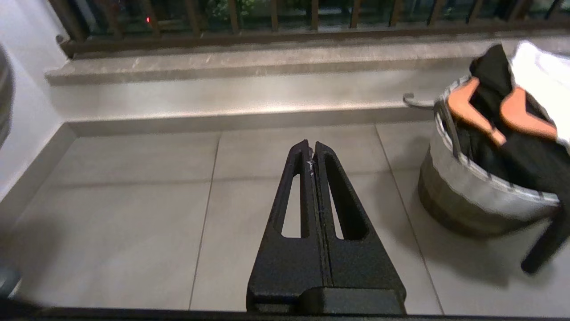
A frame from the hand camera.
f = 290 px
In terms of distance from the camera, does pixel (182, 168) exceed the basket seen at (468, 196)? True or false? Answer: True.
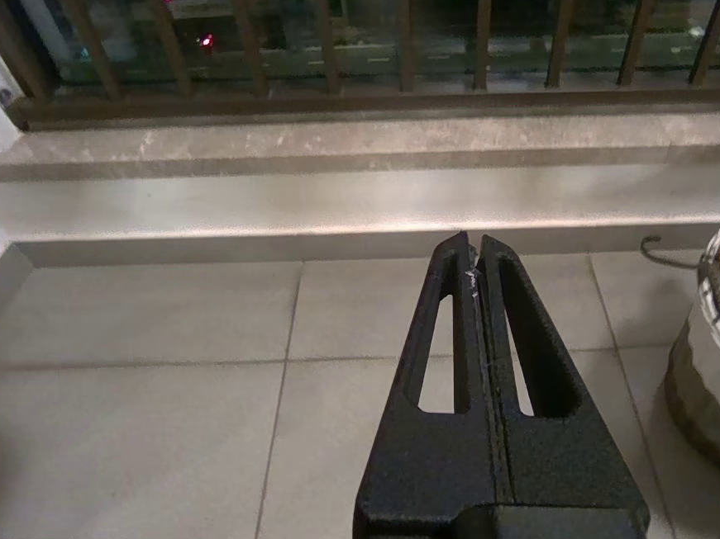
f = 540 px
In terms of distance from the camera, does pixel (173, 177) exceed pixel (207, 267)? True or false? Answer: False.
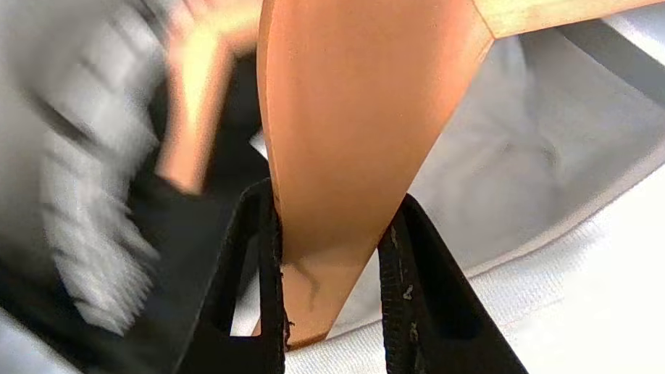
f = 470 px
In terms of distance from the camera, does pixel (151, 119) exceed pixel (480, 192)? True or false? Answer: True.
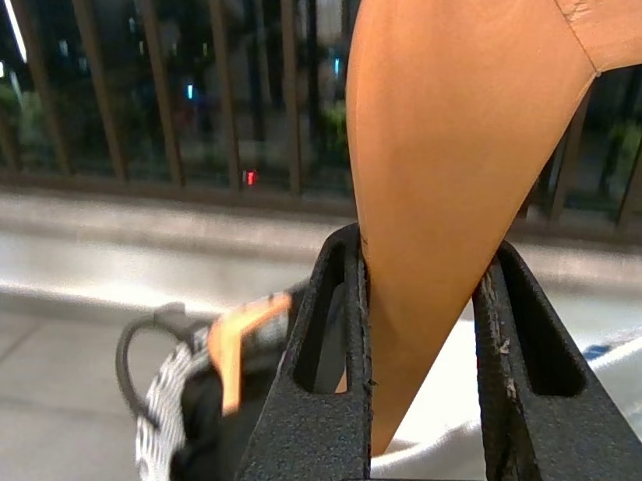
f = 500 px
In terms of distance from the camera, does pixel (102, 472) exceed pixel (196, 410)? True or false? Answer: True.
